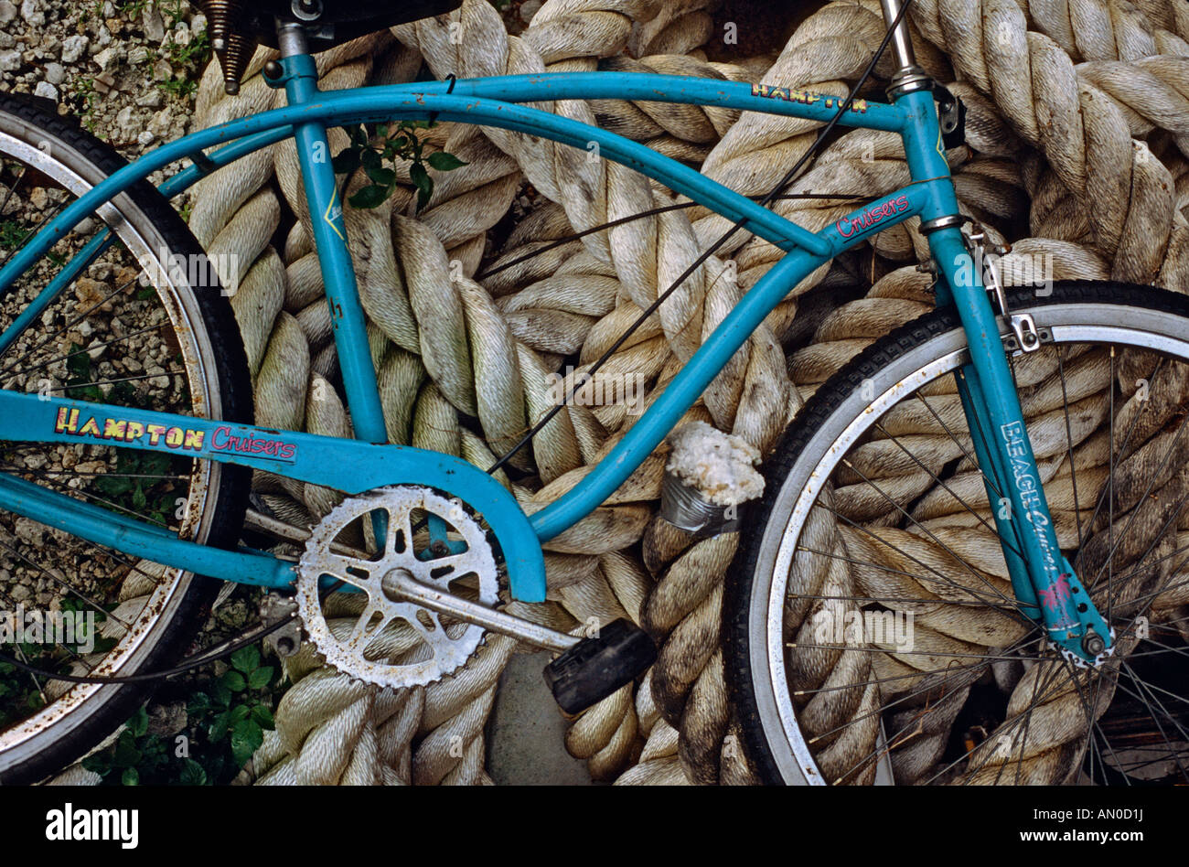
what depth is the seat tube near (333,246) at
around 91.1 cm

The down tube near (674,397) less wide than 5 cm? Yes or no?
yes

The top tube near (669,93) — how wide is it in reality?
around 2.3 cm

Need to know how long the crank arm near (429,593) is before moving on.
around 30.6 cm

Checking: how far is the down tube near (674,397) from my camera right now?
around 94.8 cm

